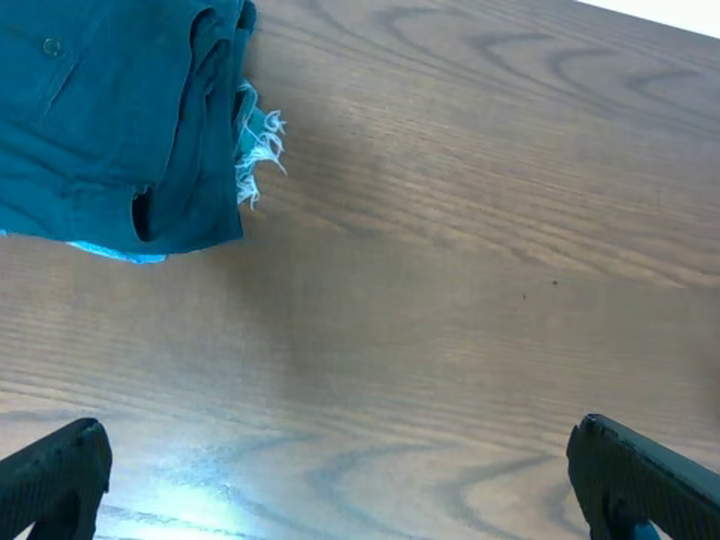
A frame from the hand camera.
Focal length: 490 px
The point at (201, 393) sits 39.0 centimeters from the camera.
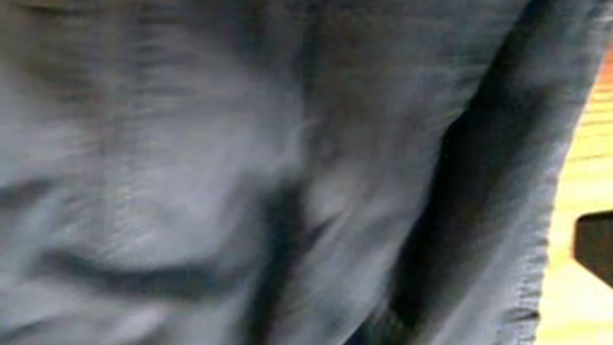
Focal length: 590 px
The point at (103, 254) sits 22.1 centimeters from the camera.
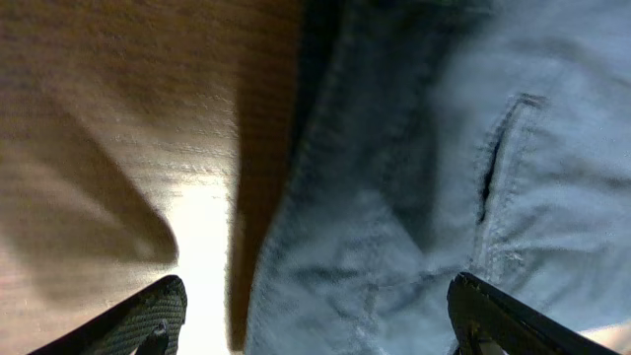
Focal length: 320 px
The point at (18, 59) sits 6.8 centimeters from the camera.
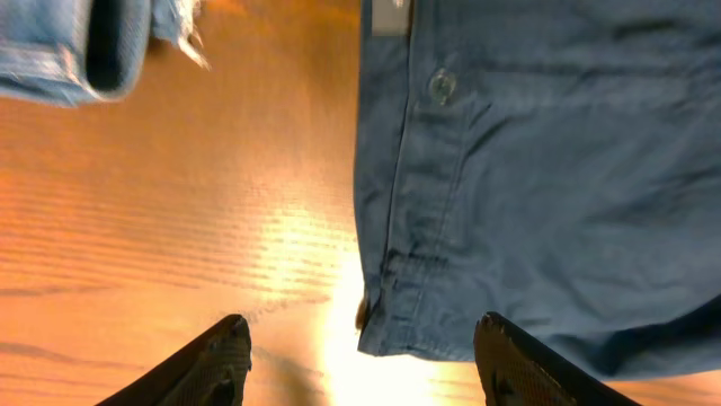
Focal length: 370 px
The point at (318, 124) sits 23.0 centimeters from the camera.
